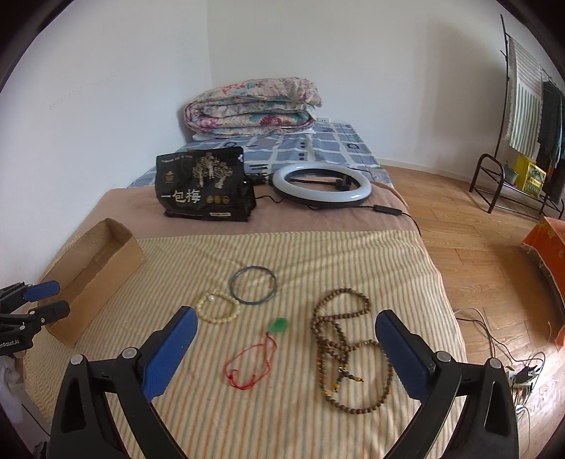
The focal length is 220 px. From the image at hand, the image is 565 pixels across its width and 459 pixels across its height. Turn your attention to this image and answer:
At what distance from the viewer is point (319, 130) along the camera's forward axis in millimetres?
1154

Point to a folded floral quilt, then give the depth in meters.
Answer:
[253,106], 0.963 meters

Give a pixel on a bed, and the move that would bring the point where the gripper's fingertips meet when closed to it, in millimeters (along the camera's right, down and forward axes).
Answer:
(318,244), offset (59, -39, 248)

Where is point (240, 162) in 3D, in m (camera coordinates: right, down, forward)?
(-0.082, -0.158, 0.389)

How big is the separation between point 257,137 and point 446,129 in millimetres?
1484

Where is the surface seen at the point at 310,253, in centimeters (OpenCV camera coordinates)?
(4.5, 1.3, 36.2)

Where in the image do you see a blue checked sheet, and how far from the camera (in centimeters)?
(328, 145), 90.6 centimeters

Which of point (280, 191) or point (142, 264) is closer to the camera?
point (142, 264)

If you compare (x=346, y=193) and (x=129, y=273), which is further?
(x=346, y=193)

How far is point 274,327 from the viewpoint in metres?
0.267

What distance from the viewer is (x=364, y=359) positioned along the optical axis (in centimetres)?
22.7

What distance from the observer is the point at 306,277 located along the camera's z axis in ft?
1.065

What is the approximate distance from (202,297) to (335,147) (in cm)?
85.5

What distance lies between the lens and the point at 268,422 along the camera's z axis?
0.178 meters

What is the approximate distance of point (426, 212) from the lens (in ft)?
3.416

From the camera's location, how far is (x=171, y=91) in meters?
0.847

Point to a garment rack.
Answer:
(530, 117)

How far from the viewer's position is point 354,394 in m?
0.196

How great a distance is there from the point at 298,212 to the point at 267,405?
372mm

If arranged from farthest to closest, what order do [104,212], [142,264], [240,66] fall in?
[240,66] > [104,212] > [142,264]

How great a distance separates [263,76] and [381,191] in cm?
130.2
